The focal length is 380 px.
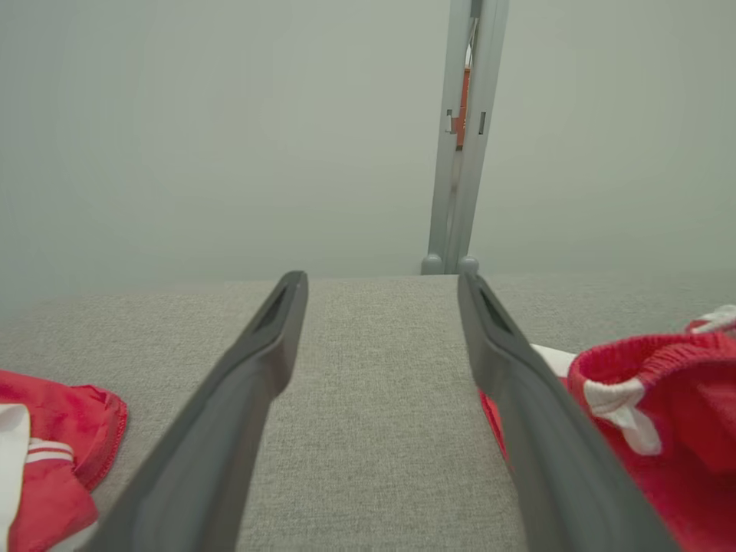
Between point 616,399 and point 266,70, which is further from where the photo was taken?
point 266,70

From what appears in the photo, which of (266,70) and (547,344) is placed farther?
(266,70)

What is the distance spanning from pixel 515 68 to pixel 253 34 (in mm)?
386

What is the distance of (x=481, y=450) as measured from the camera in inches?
8.49

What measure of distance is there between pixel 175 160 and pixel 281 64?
0.746 ft

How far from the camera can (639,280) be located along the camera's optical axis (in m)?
0.405

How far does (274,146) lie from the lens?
0.592 m

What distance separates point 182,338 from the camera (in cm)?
30.4

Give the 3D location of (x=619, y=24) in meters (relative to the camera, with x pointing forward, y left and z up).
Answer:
(0.525, -0.370, 0.370)

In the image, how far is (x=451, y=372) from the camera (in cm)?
26.8

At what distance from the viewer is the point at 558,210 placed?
0.670 metres

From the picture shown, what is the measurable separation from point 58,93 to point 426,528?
71.3cm

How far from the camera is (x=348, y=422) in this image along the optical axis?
0.765 ft

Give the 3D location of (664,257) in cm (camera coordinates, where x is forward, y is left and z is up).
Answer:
(73.3, -59.1, 3.8)

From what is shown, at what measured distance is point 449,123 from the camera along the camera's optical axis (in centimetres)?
59.2

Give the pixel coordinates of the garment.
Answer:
(708, 428)

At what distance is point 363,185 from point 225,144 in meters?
0.228

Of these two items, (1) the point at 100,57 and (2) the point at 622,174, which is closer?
(1) the point at 100,57
